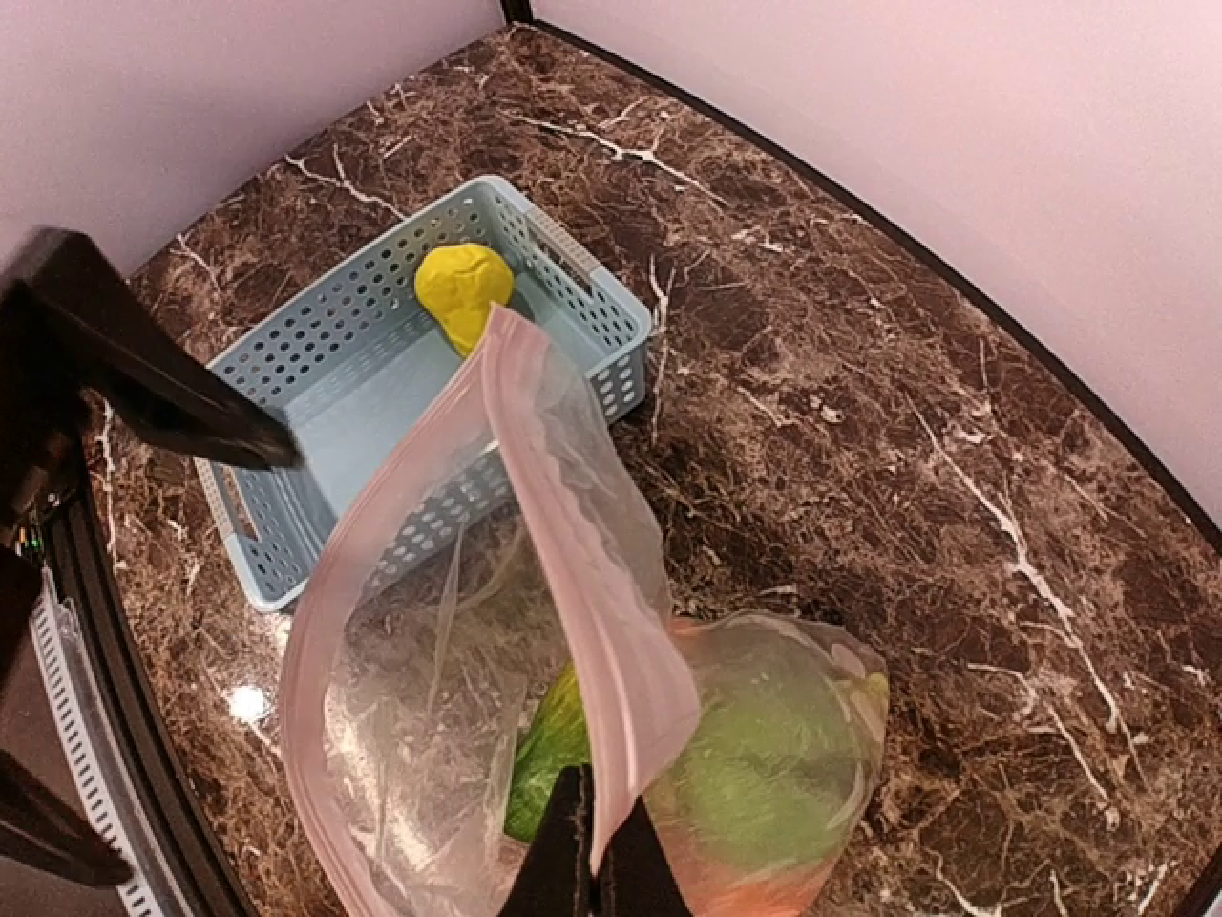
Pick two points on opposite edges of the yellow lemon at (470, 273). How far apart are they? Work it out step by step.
True size ≈ 6.3 cm
Edge pixels: (437, 318), (489, 249)
Size in pixels = sqrt((489 - 437)^2 + (318 - 249)^2) = 86 px
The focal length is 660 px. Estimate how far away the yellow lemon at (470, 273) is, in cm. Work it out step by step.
Depth = focal length * true size / size in pixels = 660 * 6.3 / 86 = 48.3 cm
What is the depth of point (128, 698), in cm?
40.9
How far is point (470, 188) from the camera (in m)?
0.460
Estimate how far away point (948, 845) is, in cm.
30.4
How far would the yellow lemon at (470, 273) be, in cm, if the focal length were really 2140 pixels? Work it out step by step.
Depth = focal length * true size / size in pixels = 2140 * 6.3 / 86 = 156.8 cm
